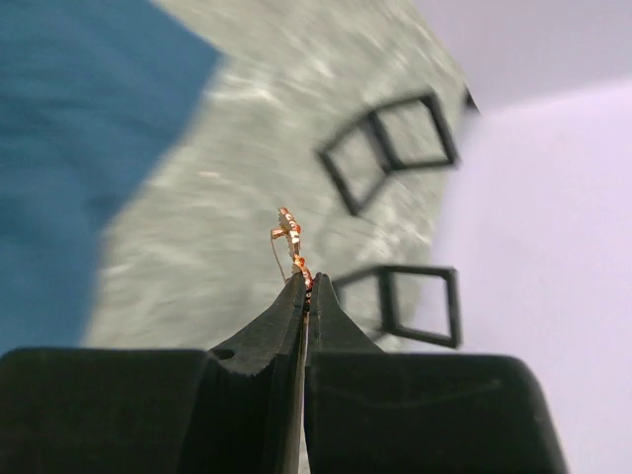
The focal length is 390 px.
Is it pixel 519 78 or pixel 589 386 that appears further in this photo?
pixel 519 78

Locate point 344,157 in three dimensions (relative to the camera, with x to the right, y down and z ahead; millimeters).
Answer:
(18, -68, 340)

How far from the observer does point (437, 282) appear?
457 millimetres

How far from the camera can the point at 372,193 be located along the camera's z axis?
14.19 inches

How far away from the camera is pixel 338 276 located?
34.0 centimetres

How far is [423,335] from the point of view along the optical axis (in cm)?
34.6

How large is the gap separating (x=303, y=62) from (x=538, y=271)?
301 mm

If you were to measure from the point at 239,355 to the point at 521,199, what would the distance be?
1.407 feet

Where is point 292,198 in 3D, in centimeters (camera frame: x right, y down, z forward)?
(-2.4, -2.8, 30.4)

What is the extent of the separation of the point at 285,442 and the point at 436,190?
1.341 feet

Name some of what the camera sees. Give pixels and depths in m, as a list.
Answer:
- brooch (293, 242): 0.152 m

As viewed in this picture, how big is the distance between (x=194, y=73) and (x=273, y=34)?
0.255ft

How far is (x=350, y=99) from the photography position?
34.5cm

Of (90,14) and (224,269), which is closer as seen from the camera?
(90,14)

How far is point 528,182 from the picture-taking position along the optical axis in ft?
1.408

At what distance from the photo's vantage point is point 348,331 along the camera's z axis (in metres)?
0.090

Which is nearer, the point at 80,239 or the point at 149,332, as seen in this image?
the point at 80,239

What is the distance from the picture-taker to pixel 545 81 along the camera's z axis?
43.8 cm
